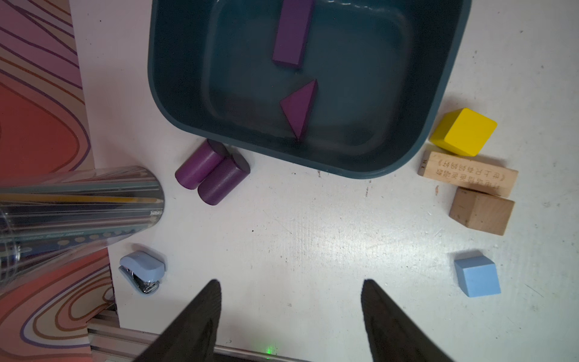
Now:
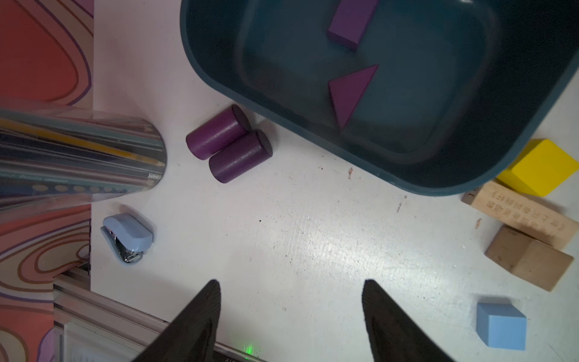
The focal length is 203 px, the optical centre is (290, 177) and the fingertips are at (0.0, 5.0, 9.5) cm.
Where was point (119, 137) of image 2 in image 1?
[120, 187]
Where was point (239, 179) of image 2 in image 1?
[227, 199]
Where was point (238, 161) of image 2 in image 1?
[221, 184]
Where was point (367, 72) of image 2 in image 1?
[309, 87]
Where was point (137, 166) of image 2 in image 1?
[140, 207]
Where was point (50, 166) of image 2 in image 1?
[69, 223]
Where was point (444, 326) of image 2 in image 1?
[431, 288]
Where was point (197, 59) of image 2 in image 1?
[167, 109]
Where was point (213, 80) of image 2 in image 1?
[183, 124]
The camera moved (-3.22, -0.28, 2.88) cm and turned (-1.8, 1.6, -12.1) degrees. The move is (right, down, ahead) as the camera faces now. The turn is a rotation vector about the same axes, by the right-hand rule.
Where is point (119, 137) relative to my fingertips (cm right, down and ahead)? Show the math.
In image 1: (120, 187)
Lens distortion: small
With the camera's turn undone = (120, 187) rotated by (1.8, -1.6, 12.1) degrees = (112, 143)
Parallax in x = 112 - 119 = -7 px, too small to triangulate
Estimated depth ≈ 19.9 cm
Right of the camera ≈ -16.8 cm
Down from the camera ≈ -3.7 cm
Offset = (right, down, depth) - fingertips = (-16.8, -3.7, 19.9) - (0.0, 5.0, 9.5) = (-16.8, -8.7, 10.4) cm
Between the fingers? no
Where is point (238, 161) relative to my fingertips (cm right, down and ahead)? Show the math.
In image 1: (221, 184)
Lens distortion: small
With the camera's turn undone = (221, 184) rotated by (1.8, -1.6, 12.1) degrees = (215, 162)
Parallax in x = 215 - 238 = -23 px
Pixels from centre = 215 - 290 = -75 px
Depth = (focal length · move right - pixels from centre · move ahead) / parallax = (203 · (-3.22) - (-75) · 2.88) / (-23) = (-653.66 - (-216)) / (-23) = -437.66 / (-23) = 19.0 cm
Right of the camera = (x - centre x) · depth / focal length = (238 - 290) · 19.0 / 203 = -4.9 cm
Down from the camera = (y - centre y) · depth / focal length = (161 - 177) · 19.0 / 203 = -1.5 cm
Offset = (right, down, depth) - fingertips = (-4.9, -1.5, 19.0) - (0.0, 5.0, 9.5) = (-4.9, -6.5, 9.5) cm
Between the fingers? no
